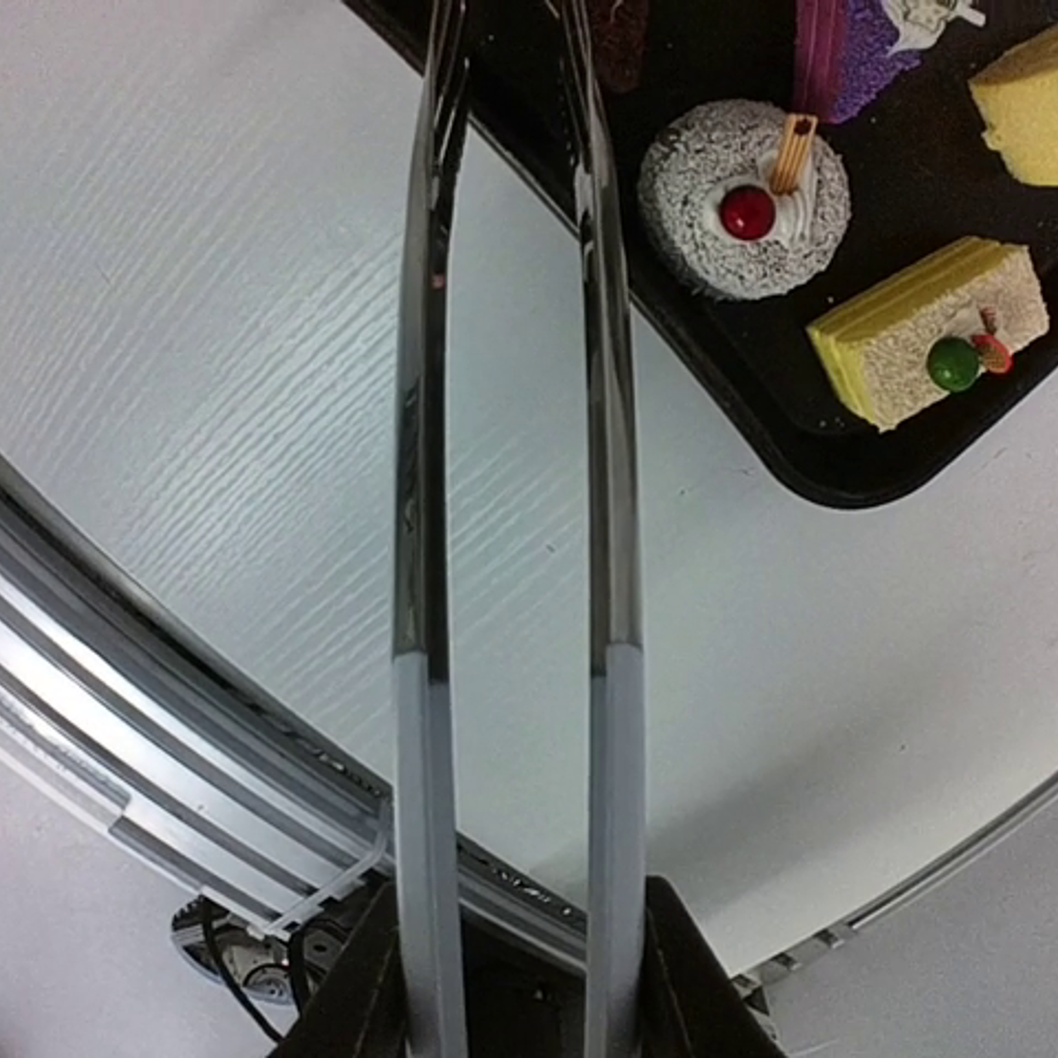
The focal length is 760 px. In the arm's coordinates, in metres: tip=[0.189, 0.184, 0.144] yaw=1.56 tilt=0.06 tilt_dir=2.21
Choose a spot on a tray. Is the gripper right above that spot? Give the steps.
Tray: pixel (724, 340)
Spot straight below the gripper: (500, 499)
Error right in the image ≈ 0.064 m
Error up in the image ≈ 0.050 m
Image right, in the arm's axes = (cos(yaw), sin(yaw)) = (cos(1.56), sin(1.56)) = (0.011, 1.000)
Image up, in the arm's axes = (-sin(yaw), cos(yaw)) = (-1.000, 0.011)
Move = error right * image right + error up * image up = 0.064 * (0.011, 1.000) + 0.050 * (-1.000, 0.011) = (-0.049, 0.065) m
Target = tip + move = (0.189, 0.184) + (-0.049, 0.065) = (0.140, 0.249) m
Distance to move = sqrt((-0.049)^2 + 0.065^2) = 0.081 m
Lined up (within 0.02 m)? 0.081 >= 0.02, so no
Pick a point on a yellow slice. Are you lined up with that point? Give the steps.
Yellow slice: pixel (926, 331)
Spot straight below the gripper: (500, 499)
Error right in the image ≈ 0.112 m
Error up in the image ≈ 0.059 m
Image right, in the arm's axes = (cos(yaw), sin(yaw)) = (cos(1.56), sin(1.56)) = (0.011, 1.000)
Image up, in the arm's axes = (-sin(yaw), cos(yaw)) = (-1.000, 0.011)
Move = error right * image right + error up * image up = 0.112 * (0.011, 1.000) + 0.059 * (-1.000, 0.011) = (-0.058, 0.113) m
Target = tip + move = (0.189, 0.184) + (-0.058, 0.113) = (0.131, 0.297) m
Distance to move = sqrt((-0.058)^2 + 0.113^2) = 0.127 m
Lined up (within 0.02 m)? 0.127 >= 0.02, so no
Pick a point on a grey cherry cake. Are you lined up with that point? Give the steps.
Grey cherry cake: pixel (746, 203)
Spot straight below the gripper: (500, 499)
Error right in the image ≈ 0.057 m
Error up in the image ≈ 0.089 m
Image right, in the arm's axes = (cos(yaw), sin(yaw)) = (cos(1.56), sin(1.56)) = (0.011, 1.000)
Image up, in the arm's axes = (-sin(yaw), cos(yaw)) = (-1.000, 0.011)
Move = error right * image right + error up * image up = 0.057 * (0.011, 1.000) + 0.089 * (-1.000, 0.011) = (-0.088, 0.058) m
Target = tip + move = (0.189, 0.184) + (-0.088, 0.058) = (0.101, 0.242) m
Distance to move = sqrt((-0.088)^2 + 0.058^2) = 0.105 m
Lined up (within 0.02 m)? 0.105 >= 0.02, so no
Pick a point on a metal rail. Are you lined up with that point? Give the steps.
Metal rail: pixel (42, 664)
Spot straight below the gripper: (500, 499)
Error right in the image ≈ -0.171 m
Error up in the image ≈ -0.054 m
Image right, in the arm's axes = (cos(yaw), sin(yaw)) = (cos(1.56), sin(1.56)) = (0.011, 1.000)
Image up, in the arm's axes = (-sin(yaw), cos(yaw)) = (-1.000, 0.011)
Move = error right * image right + error up * image up = -0.171 * (0.011, 1.000) + (-0.054) * (-1.000, 0.011) = (0.052, -0.172) m
Target = tip + move = (0.189, 0.184) + (0.052, -0.172) = (0.241, 0.012) m
Distance to move = sqrt(0.052^2 + (-0.172)^2) = 0.180 m
Lined up (within 0.02 m)? 0.180 >= 0.02, so no
